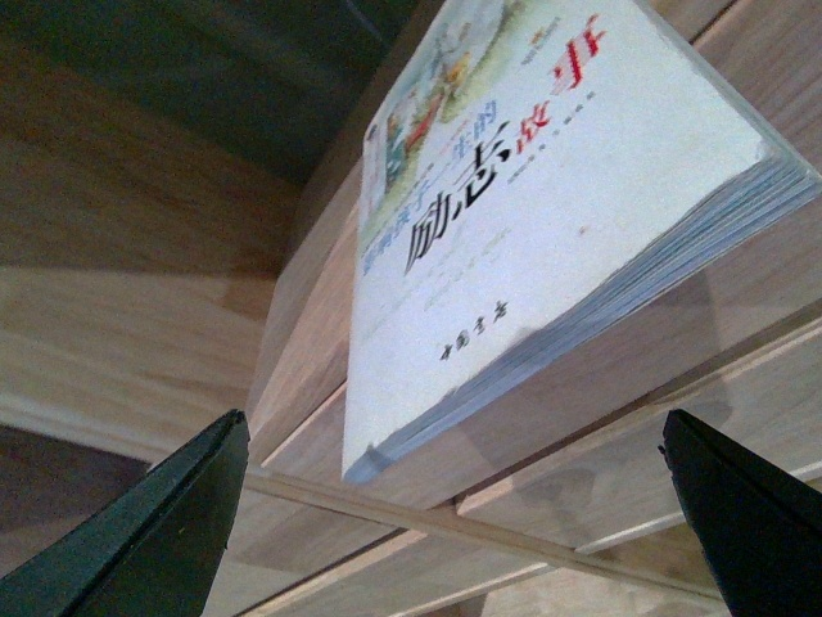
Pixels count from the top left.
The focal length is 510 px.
How far forward along the approach axis does the paperback near (540, 217) sit relative to the gripper's fingertips in centimeters? 4.0 centimeters.
Compute the lateral displacement of the paperback near (540, 217) from the center of the fingertips. Give it in centimeters. Right by 2.2 centimeters.
